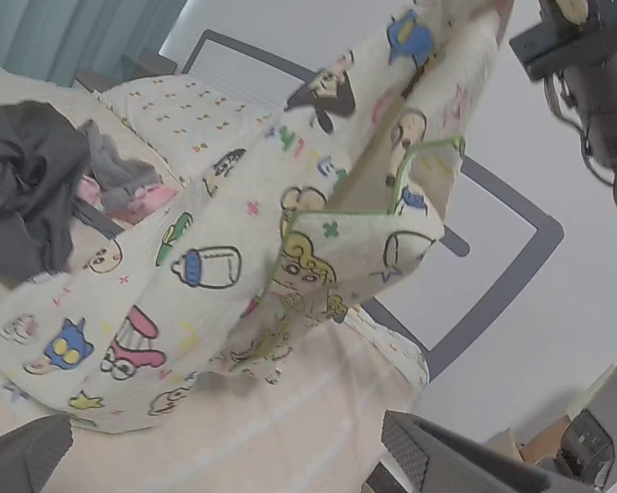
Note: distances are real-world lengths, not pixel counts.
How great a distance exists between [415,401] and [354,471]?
0.31 m

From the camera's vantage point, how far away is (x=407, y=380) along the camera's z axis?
2.226 ft

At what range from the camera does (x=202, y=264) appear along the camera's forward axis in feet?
0.56

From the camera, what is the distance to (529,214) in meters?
0.73

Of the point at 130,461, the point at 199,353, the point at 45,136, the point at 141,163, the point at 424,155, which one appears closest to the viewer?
the point at 424,155

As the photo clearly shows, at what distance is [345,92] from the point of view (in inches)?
6.66

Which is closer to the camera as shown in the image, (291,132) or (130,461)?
(291,132)

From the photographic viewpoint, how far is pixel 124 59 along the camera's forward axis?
1.36 metres

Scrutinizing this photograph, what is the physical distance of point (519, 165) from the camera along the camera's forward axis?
29.68 inches

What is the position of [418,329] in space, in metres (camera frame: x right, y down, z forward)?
(0.280, 0.204, 0.831)

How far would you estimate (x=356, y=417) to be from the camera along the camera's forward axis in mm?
471

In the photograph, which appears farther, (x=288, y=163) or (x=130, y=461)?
(x=130, y=461)

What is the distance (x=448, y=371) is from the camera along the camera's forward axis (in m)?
0.81

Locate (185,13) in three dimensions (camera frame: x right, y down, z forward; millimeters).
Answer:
(-547, -1166, 1364)

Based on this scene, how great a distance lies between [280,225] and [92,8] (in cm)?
164.2

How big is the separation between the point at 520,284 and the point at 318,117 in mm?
763

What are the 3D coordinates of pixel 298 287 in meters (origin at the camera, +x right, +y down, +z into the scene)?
(-0.005, 0.024, 0.195)

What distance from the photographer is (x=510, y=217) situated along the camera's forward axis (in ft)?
2.46

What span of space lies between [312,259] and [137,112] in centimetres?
103.6

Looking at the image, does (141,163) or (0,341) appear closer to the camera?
(0,341)

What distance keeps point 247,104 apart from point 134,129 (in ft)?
1.24

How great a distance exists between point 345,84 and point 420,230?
84 millimetres

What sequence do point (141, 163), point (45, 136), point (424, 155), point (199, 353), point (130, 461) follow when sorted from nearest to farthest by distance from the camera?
1. point (424, 155)
2. point (199, 353)
3. point (130, 461)
4. point (45, 136)
5. point (141, 163)
